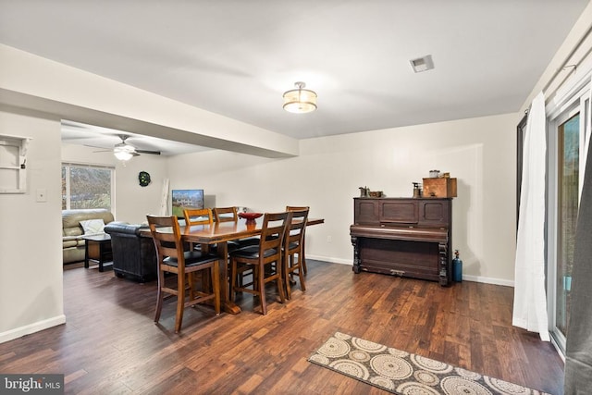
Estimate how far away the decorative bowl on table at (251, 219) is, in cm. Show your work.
Edges: (238, 214), (262, 215)
Physical size ≈ 29.2 cm
Size in pixels = √((262 − 238)² + (215 − 214)²) = 24 px
Focal length ≈ 280 px
Distance from the camera = focal length × physical size / size in pixels = 280 × 29.2 / 24 = 340.7 cm
